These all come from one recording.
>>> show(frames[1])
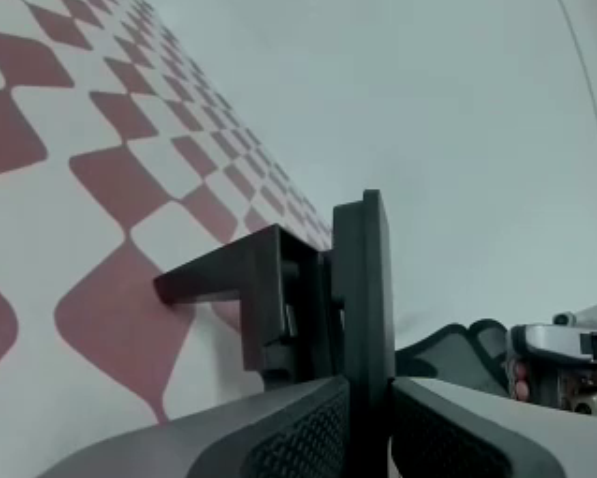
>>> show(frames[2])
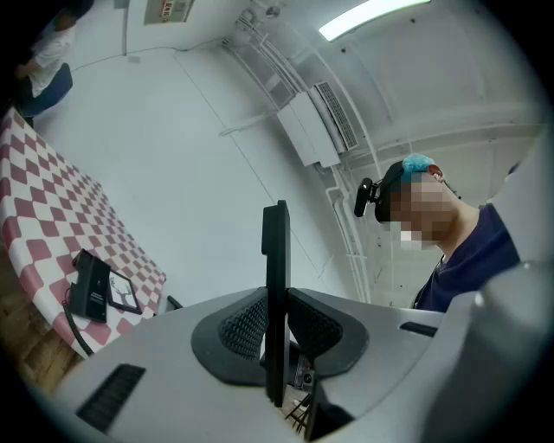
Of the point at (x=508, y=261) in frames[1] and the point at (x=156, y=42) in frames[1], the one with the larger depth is the point at (x=508, y=261) in frames[1].
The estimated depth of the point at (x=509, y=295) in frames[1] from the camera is 1164 mm.
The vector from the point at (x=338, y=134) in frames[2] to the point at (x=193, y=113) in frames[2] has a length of 1660 mm.
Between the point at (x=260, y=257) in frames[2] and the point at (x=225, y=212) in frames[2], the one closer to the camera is the point at (x=225, y=212) in frames[2].
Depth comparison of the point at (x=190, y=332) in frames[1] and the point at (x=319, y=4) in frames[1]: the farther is the point at (x=319, y=4) in frames[1].
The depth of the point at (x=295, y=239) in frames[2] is 1799 mm.
